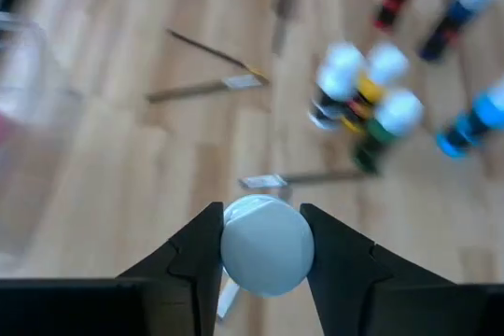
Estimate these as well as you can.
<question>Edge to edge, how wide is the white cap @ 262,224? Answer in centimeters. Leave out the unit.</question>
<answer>2.7</answer>
